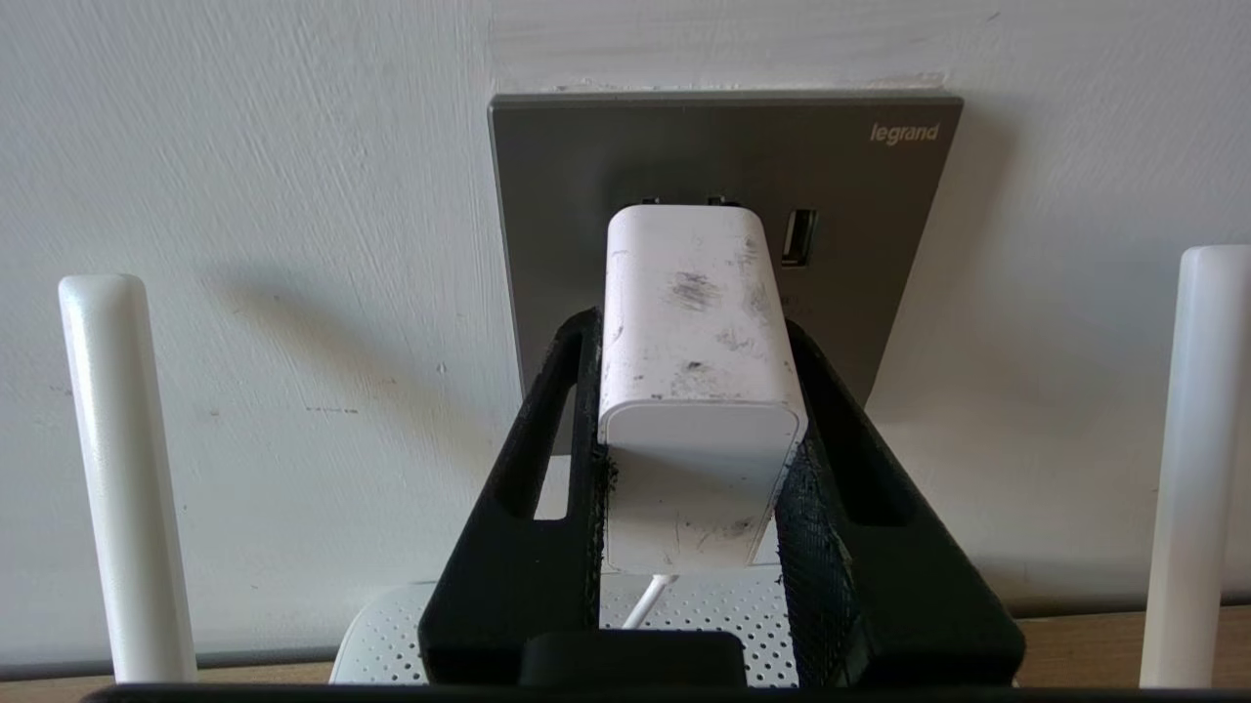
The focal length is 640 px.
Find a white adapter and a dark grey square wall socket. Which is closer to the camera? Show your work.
White adapter: pixel (701, 396), depth ≈ 9.0 cm
Dark grey square wall socket: pixel (827, 159), depth ≈ 11.8 cm
Comparison: 9.0 < 11.8
Answer: white adapter
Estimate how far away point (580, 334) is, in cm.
12.0
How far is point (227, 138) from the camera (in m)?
0.116
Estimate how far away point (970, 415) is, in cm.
17.2
